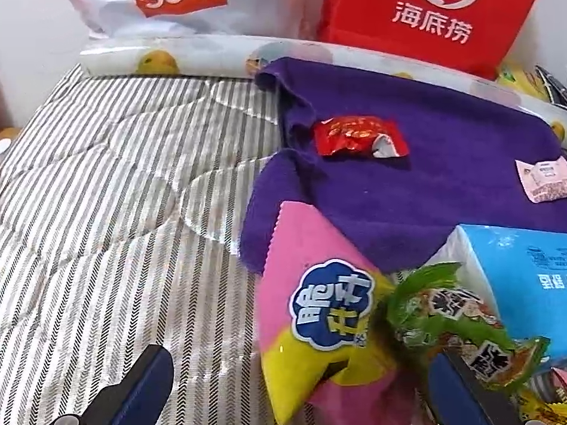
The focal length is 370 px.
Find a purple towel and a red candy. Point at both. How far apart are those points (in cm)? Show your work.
Purple towel: pixel (443, 169), depth ≈ 30.7 cm
Red candy: pixel (359, 136), depth ≈ 26.7 cm
Offset in the image plane ≈ 8.4 cm
Depth offset = 30.7 − 26.7 = 4.0 cm
Total distance = √(offset in the image plane² + depth offset²) = √(8.4² + 4.0²) = 9.3 cm
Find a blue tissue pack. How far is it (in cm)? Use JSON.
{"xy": [563, 288], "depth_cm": 17.3}
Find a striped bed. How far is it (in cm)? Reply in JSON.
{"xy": [85, 234], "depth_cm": 20.9}
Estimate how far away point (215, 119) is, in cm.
30.0
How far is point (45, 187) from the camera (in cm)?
22.5
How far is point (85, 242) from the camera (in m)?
0.206
